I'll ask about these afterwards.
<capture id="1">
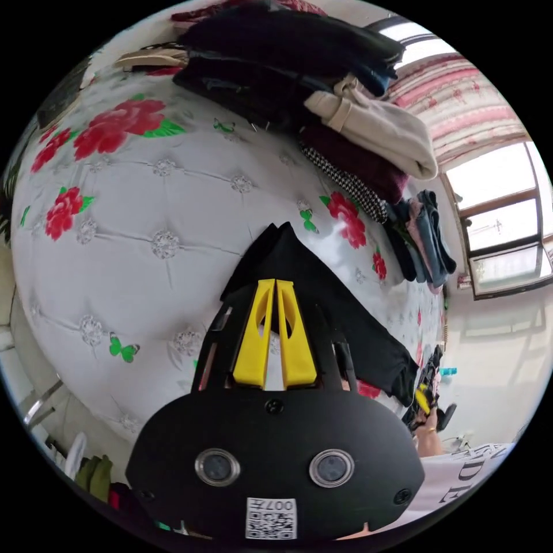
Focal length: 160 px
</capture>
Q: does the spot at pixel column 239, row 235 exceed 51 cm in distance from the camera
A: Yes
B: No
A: B
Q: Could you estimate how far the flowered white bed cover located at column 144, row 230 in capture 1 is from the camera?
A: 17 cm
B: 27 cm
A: A
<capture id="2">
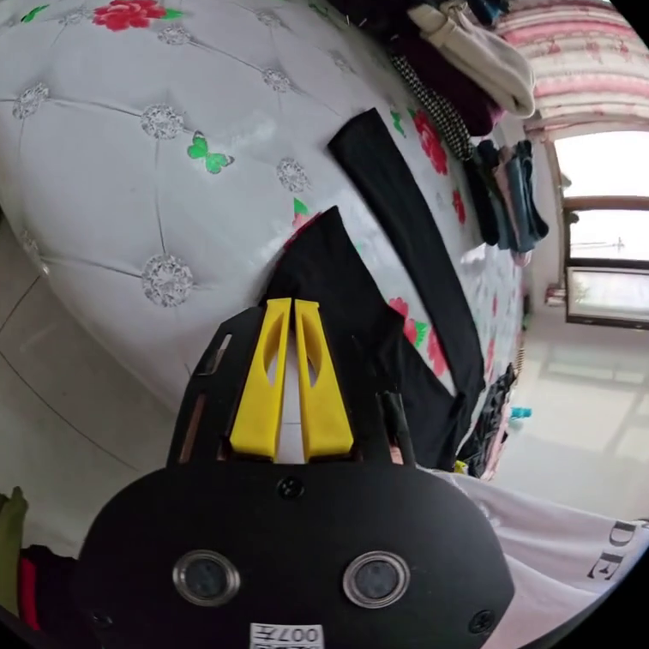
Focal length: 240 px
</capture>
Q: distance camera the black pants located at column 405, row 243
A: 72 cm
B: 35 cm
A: B
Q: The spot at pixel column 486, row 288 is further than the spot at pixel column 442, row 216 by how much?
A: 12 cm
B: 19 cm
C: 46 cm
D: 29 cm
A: D
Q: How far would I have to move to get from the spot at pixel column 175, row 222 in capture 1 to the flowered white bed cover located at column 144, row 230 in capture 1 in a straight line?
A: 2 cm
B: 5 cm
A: B
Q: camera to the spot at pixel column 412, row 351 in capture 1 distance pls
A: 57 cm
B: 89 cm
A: A
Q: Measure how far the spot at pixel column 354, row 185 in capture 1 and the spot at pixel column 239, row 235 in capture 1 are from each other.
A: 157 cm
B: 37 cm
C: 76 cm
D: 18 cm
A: B
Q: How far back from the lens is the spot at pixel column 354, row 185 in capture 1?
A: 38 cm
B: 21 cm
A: A
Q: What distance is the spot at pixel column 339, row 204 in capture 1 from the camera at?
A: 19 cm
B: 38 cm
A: B
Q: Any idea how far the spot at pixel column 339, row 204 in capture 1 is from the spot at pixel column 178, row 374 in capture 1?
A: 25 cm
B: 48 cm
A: B
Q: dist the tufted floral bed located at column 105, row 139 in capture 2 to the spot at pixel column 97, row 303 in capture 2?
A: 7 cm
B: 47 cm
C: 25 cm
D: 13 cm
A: D
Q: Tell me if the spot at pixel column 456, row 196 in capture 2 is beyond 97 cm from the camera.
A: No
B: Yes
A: A
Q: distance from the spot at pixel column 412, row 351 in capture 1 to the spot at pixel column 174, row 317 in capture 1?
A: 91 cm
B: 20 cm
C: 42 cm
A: A
